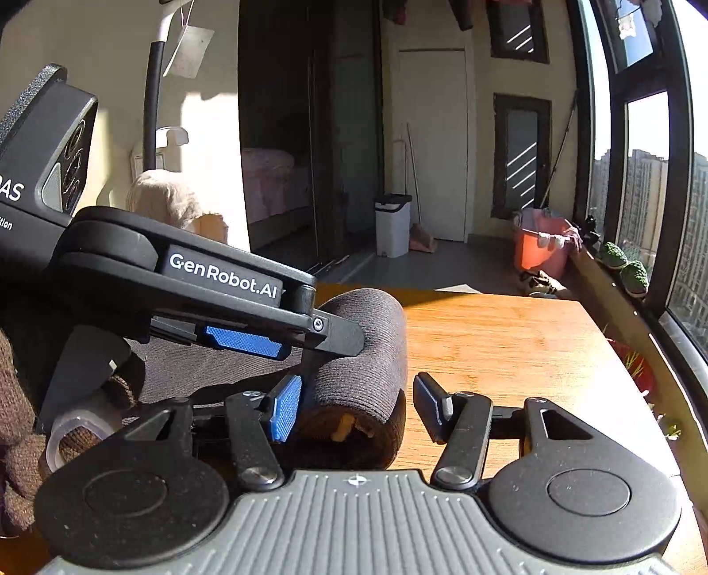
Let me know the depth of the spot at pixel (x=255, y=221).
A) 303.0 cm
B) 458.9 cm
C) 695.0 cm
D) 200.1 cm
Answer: D) 200.1 cm
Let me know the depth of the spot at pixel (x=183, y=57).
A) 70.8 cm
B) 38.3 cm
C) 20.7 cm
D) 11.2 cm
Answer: B) 38.3 cm
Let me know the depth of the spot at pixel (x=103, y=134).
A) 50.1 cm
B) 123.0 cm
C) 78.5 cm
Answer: A) 50.1 cm
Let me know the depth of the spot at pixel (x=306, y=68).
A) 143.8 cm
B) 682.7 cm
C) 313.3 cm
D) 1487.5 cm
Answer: A) 143.8 cm
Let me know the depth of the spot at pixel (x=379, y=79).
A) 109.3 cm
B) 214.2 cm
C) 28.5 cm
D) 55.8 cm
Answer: B) 214.2 cm
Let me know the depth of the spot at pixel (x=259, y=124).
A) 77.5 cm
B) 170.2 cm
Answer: B) 170.2 cm
